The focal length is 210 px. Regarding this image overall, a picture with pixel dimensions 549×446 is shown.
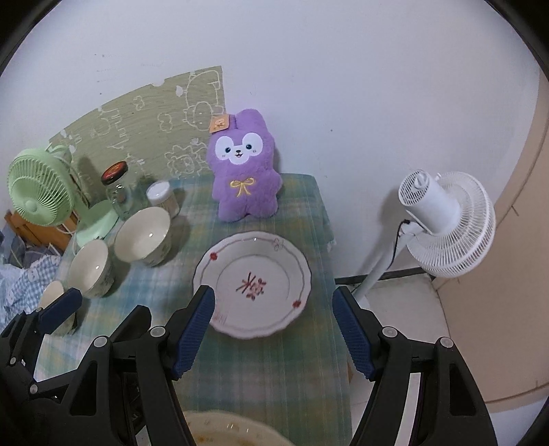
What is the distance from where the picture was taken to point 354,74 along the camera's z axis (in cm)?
31.7

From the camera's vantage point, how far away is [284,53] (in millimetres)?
291

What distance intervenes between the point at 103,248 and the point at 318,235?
16.47 inches

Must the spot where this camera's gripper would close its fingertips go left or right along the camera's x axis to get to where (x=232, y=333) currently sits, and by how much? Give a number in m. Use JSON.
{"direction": "left", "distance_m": 0.053}

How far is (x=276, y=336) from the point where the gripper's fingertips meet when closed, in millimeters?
183

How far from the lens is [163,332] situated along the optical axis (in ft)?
0.236

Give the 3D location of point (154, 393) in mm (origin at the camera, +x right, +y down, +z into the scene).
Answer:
(-36, 48, 43)

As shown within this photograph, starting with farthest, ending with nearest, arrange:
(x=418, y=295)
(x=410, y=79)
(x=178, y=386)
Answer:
(x=418, y=295) > (x=410, y=79) > (x=178, y=386)

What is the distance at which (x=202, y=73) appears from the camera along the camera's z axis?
312mm

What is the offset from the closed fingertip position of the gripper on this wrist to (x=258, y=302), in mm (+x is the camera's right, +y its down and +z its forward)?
(-22, 65, 177)

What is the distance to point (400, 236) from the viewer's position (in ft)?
1.580

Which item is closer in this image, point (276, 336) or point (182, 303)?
point (276, 336)

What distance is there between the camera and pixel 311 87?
35.0cm

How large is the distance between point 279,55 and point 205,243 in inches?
15.58

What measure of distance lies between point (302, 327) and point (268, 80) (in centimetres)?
44.6

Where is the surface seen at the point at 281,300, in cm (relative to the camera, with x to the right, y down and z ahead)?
(1.3, 9.6, 30.5)

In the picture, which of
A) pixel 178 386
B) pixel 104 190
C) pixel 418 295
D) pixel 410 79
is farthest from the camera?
pixel 418 295

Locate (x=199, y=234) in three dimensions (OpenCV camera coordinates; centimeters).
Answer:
(-14.7, -0.2, 40.5)

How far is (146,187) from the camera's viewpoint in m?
0.503

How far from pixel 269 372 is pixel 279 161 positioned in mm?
441

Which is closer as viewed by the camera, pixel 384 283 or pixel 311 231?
pixel 311 231

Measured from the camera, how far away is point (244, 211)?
40.5 cm

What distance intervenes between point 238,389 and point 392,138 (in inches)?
23.83

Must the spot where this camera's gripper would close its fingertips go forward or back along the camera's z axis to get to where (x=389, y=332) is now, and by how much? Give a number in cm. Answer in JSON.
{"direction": "back", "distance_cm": 5.8}

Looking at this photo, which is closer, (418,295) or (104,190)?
(104,190)

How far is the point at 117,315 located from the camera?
295mm

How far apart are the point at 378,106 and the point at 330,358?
0.501 metres
